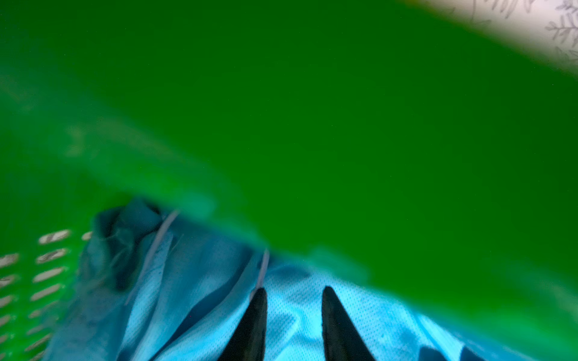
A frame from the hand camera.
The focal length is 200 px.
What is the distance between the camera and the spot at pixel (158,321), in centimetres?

10.2 centimetres.

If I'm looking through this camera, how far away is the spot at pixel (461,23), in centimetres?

9.3 centimetres.

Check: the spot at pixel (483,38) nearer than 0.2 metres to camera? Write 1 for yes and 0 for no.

1

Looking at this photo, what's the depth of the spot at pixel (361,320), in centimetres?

10.5 centimetres.

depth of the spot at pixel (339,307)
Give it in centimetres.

7.8 centimetres.

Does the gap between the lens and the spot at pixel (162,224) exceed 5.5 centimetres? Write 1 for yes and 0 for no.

1

